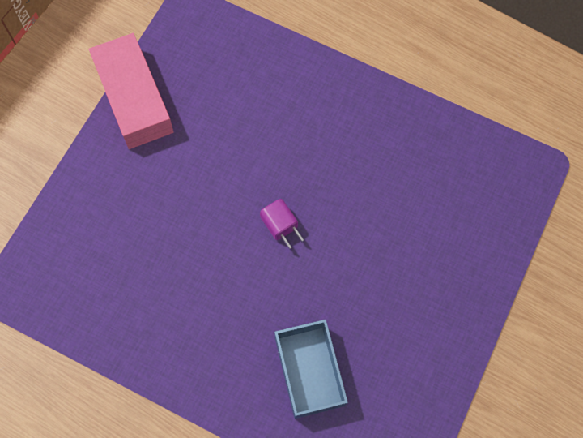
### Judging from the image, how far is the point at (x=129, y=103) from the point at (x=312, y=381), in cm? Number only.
30

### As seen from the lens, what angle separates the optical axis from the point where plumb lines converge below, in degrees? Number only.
19

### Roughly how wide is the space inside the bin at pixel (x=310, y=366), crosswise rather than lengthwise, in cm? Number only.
4

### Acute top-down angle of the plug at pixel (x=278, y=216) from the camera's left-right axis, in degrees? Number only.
57

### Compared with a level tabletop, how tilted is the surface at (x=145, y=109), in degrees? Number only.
0

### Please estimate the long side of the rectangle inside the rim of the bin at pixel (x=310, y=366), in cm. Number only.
7

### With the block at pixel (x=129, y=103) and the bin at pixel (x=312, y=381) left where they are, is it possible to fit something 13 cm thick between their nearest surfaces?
yes

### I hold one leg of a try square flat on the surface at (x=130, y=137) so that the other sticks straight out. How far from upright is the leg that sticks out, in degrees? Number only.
89

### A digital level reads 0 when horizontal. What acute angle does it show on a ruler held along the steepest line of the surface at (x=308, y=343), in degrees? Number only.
0

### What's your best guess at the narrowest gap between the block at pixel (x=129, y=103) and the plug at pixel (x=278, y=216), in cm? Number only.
12

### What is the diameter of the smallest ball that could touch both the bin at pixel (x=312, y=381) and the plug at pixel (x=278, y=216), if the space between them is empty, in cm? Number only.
7

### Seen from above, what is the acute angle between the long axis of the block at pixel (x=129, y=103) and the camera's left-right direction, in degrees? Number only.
67

